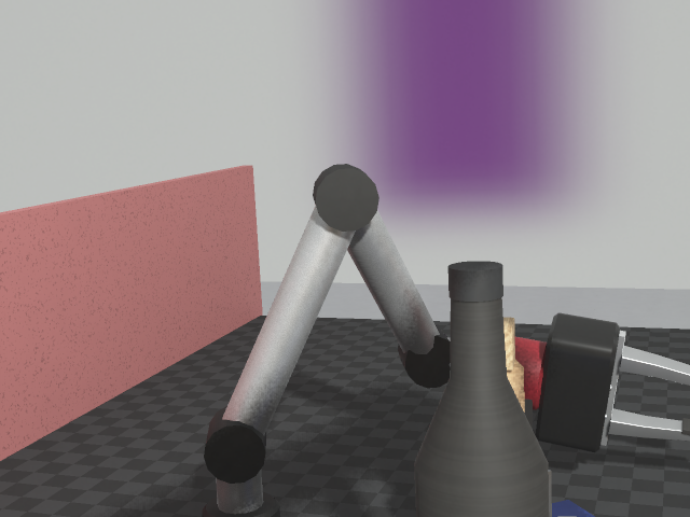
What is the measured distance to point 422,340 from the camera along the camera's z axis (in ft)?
3.037

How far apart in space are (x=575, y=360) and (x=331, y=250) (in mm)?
256

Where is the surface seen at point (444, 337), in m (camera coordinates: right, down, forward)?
(0.099, 0.079, 0.943)

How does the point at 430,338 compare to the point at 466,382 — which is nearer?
the point at 466,382

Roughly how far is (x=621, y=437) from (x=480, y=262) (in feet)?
2.052

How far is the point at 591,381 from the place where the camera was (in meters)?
0.886

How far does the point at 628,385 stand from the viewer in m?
1.263

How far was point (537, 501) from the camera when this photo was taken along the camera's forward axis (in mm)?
518

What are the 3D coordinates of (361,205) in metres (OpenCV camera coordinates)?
(0.014, -0.045, 0.799)

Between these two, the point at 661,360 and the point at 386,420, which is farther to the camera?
the point at 386,420

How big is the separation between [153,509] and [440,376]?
0.316 metres

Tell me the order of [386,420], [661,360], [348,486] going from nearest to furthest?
1. [661,360]
2. [348,486]
3. [386,420]

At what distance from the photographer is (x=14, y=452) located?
1.124 metres

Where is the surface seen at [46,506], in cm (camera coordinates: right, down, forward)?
(-30.4, 25.3, 96.7)

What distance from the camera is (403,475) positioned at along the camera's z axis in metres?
1.000

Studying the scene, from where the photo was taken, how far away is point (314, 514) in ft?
3.011

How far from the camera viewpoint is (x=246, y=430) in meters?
0.824

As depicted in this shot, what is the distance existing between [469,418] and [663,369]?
428 millimetres

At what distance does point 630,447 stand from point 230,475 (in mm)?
468

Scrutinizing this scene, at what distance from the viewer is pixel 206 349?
5.103 ft

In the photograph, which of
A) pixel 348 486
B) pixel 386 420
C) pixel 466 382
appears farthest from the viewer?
pixel 386 420

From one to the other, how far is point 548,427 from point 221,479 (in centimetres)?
32.2
